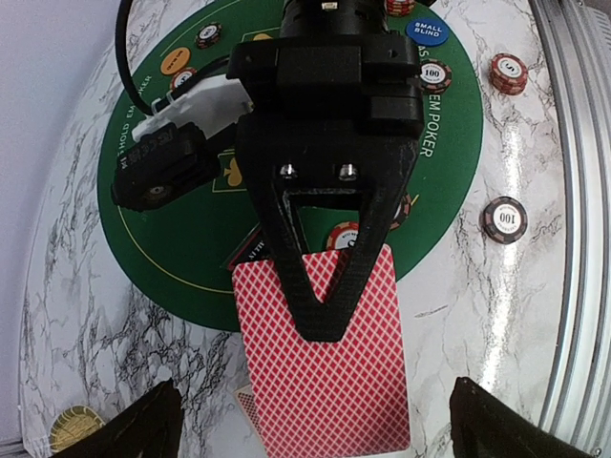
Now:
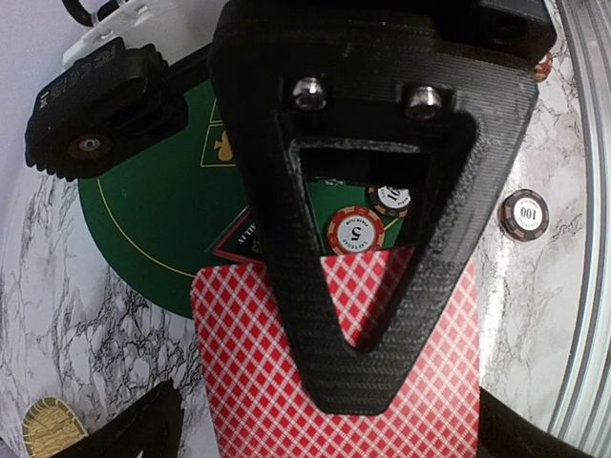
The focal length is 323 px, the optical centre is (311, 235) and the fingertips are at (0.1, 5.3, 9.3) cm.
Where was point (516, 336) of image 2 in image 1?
[503, 330]
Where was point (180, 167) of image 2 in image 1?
[194, 193]
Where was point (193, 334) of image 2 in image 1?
[211, 340]
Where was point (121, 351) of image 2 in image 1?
[145, 360]
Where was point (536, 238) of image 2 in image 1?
[515, 240]
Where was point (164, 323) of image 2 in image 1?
[185, 333]
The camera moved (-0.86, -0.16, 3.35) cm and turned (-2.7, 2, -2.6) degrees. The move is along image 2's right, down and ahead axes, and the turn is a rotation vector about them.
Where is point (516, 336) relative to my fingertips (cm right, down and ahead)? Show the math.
Same point in image 1: (503, 330)
Lens distortion: too large to triangulate
Depth by eye ≈ 20.3 cm
Right of the camera ≈ 15.6 cm
Down from the camera ≈ 7.7 cm
Offset = (right, down, depth) − fingertips = (15.6, 7.7, 20.3) − (0.1, 5.3, 9.3) = (15.5, 2.4, 11.0) cm
Between the fingers? no
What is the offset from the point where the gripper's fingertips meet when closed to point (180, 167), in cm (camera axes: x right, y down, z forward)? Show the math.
Same point in image 1: (194, 193)
Lens distortion: small
Corrected for the turn = (194, 193) rotated by (2.7, -2, 2.6) degrees = (183, 171)
Shift in y = 171 − 167 = 4 px, too small to triangulate
Depth by eye ≈ 28.2 cm
Right of the camera ≈ -12.3 cm
Down from the camera ≈ -6.4 cm
Offset = (right, down, depth) − fingertips = (-12.3, -6.4, 28.2) − (0.1, 5.3, 9.3) = (-12.4, -11.7, 18.9) cm
Between the fingers? no
